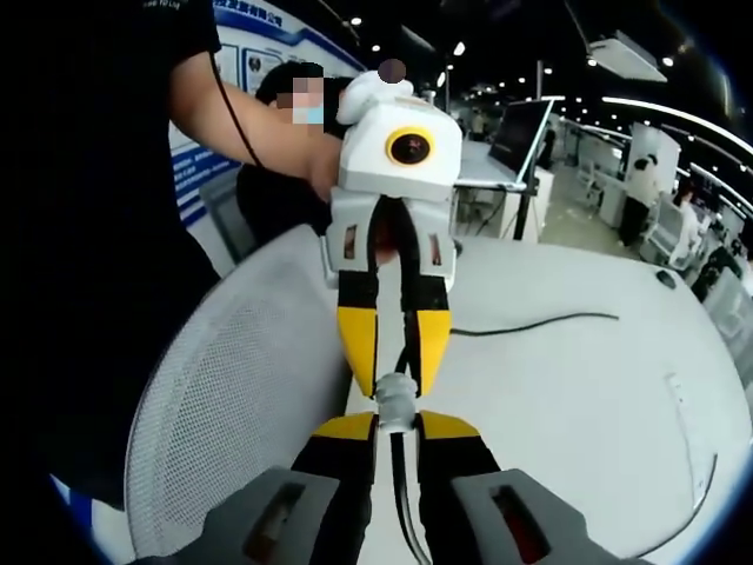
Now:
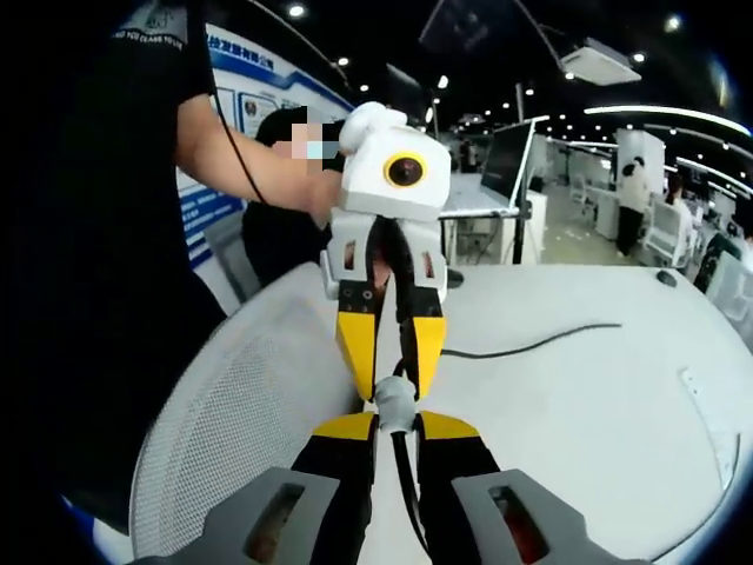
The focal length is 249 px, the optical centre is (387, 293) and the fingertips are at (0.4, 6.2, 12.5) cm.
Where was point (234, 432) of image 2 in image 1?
[223, 406]
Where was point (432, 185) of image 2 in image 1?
[440, 164]
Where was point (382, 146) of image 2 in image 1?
[386, 120]
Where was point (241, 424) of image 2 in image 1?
[231, 397]
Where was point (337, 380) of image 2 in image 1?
[328, 350]
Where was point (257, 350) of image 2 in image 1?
[249, 318]
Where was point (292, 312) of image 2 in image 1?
[285, 278]
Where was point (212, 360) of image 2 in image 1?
[203, 328]
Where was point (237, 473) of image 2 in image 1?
[227, 452]
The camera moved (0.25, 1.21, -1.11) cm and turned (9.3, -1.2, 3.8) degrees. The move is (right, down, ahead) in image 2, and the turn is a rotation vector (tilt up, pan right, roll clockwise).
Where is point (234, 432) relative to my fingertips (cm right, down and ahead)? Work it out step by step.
Match in image 1: (223, 406)
Lens distortion: too large to triangulate
Depth ≈ 17.5 cm
Right of the camera ≈ -14.4 cm
Down from the camera ≈ 13.2 cm
From the fingertips = (right, down, depth) − fingertips = (-14.4, 13.2, 17.5) − (0.4, 6.2, 12.5) = (-14.8, 7.0, 5.0) cm
Is that point where the fingertips would close? no
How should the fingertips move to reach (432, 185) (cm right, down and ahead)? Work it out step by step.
Match in image 1: (440, 164)
Lens distortion: too large to triangulate
Depth ≈ 15.2 cm
Right of the camera ≈ 3.0 cm
Down from the camera ≈ -7.1 cm
From the fingertips = (right, down, depth) − fingertips = (3.0, -7.1, 15.2) − (0.4, 6.2, 12.5) = (2.6, -13.3, 2.7) cm
Is that point where the fingertips would close? no
